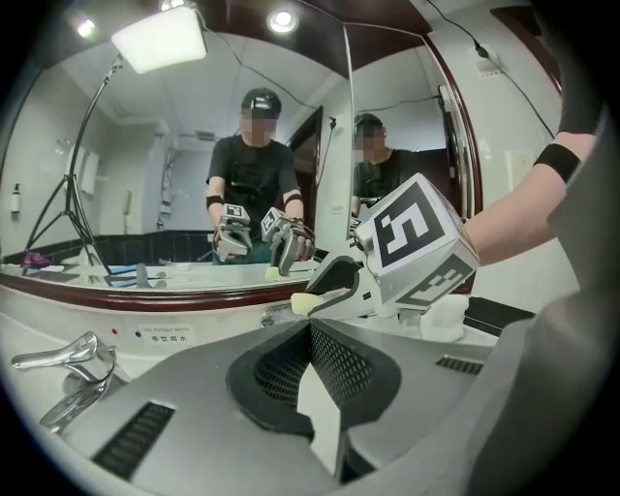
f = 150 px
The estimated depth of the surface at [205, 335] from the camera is 7.9 inches.
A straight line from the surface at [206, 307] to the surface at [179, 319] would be 2.1 inches long.
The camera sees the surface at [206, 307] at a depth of 7.8 inches.
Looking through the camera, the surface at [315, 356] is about 3.7 inches away.
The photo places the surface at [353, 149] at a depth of 12.0 inches.
